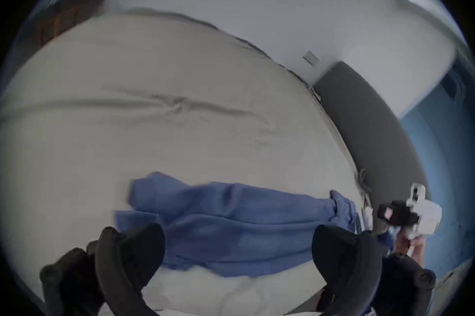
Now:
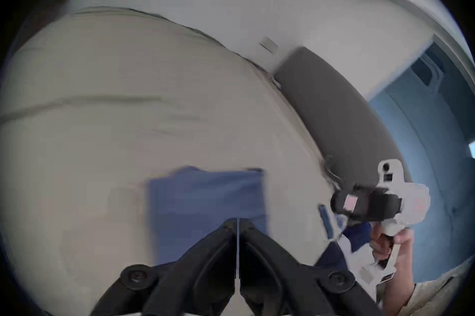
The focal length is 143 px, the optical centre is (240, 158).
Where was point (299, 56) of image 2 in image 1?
[337, 69]
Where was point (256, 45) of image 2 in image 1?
[300, 58]
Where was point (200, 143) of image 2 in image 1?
[287, 156]
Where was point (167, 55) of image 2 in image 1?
[237, 68]
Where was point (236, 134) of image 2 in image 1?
[304, 149]
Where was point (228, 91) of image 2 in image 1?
[290, 108]
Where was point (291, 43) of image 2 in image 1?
[330, 57]
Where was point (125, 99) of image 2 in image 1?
[227, 111]
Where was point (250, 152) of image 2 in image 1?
[314, 165]
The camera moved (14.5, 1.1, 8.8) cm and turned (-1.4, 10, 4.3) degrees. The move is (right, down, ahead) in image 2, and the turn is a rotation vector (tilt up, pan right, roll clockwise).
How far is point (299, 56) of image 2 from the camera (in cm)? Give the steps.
Same point in image 1: (337, 69)
Lens distortion: too large to triangulate
Depth by eye ≈ 109.1 cm
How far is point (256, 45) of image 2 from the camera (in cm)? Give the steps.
Same point in image 1: (300, 58)
Lens distortion: too large to triangulate
Depth by eye ≈ 104.0 cm
